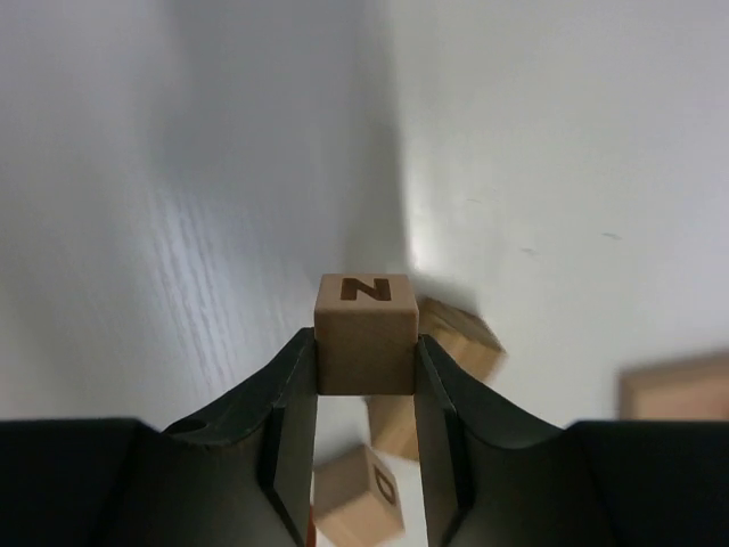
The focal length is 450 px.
The range from the camera to point (694, 399) is 0.201 metres.
The range from the camera to point (350, 280) is 0.145 metres.
The range from the camera to the tan bar near (455, 337) is 0.162 metres.
The range from the camera to point (362, 148) is 0.162 metres.
The range from the camera to point (647, 291) is 0.194 metres.
